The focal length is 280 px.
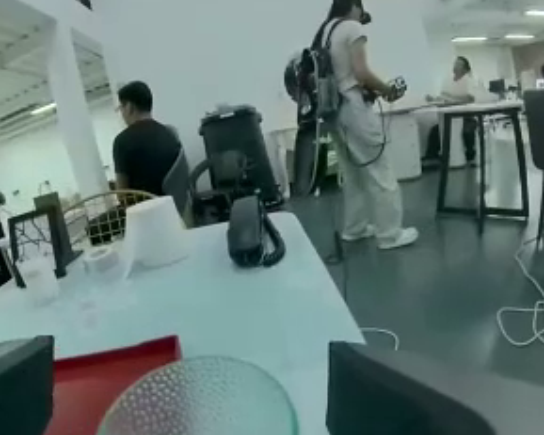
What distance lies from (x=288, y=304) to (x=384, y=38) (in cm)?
356.6

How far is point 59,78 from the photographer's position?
78.72 inches

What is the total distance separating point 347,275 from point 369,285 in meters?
0.146

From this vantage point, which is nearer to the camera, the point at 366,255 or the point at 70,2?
the point at 366,255

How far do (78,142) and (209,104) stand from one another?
1425 mm

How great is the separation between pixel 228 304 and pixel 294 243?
159 mm

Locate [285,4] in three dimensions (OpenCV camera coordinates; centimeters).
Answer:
(25.5, -226.6, 269.4)

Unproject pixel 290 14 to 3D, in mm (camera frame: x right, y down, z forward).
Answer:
(305, -2160, 2730)

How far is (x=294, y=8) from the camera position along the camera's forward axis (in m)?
2.718

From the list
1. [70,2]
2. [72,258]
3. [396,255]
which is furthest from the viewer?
[70,2]

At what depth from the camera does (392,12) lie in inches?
111.90

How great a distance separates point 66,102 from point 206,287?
107.52 inches

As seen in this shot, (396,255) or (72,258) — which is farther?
(396,255)

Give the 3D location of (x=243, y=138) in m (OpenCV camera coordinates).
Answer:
(-0.227, -0.681, 2.402)

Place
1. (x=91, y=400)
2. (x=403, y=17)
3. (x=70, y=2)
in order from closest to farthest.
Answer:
(x=91, y=400) < (x=70, y=2) < (x=403, y=17)

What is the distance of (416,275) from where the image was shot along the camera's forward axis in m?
1.451

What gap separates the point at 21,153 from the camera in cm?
347.7

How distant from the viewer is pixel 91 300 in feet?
1.157

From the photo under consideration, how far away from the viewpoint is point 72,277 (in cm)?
43.2

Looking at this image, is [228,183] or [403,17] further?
[403,17]

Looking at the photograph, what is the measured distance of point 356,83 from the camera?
1502 mm

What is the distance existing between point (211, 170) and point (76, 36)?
218.9 cm

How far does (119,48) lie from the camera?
2.625 metres
